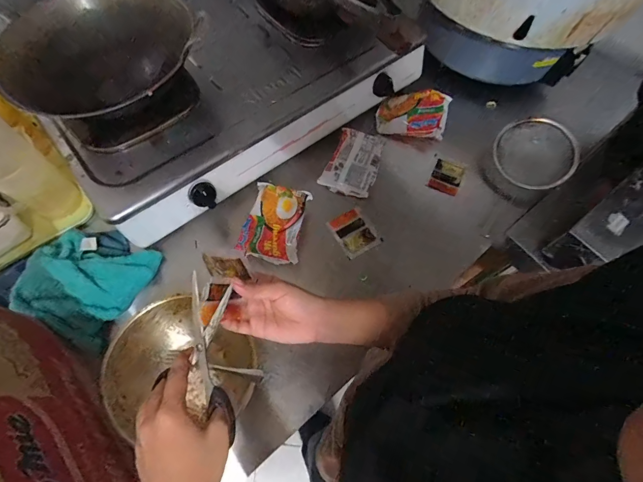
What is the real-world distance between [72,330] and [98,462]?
0.678ft

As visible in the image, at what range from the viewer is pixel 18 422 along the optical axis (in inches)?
12.44

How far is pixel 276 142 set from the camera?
1.989 feet

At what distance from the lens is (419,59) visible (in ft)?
2.395

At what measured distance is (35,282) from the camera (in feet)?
1.588

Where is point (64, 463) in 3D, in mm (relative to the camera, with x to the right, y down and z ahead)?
(-254, 220, 332)

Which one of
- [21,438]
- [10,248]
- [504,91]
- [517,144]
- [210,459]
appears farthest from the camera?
[504,91]

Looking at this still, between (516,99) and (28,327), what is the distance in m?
1.057

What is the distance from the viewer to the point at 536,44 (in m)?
0.636

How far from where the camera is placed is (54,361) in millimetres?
440

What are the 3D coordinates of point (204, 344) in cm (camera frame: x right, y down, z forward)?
(-10.7, 9.5, 30.9)

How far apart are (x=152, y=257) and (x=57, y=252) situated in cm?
13.5

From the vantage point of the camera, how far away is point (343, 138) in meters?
0.660

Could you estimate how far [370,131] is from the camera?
0.719 metres

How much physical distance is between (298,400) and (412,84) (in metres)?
0.720

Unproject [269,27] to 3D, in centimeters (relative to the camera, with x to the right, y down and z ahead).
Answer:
(-10.5, -42.8, 67.5)

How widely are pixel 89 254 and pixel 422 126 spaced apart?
65.4 centimetres

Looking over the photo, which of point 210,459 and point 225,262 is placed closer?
point 210,459

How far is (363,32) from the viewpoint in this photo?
1.933 ft

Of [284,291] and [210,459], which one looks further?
[284,291]

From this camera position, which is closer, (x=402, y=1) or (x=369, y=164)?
(x=369, y=164)

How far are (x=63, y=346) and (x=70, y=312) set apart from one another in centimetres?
4.8

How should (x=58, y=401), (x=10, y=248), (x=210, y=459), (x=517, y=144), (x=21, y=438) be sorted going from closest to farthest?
(x=210, y=459) < (x=21, y=438) < (x=58, y=401) < (x=10, y=248) < (x=517, y=144)
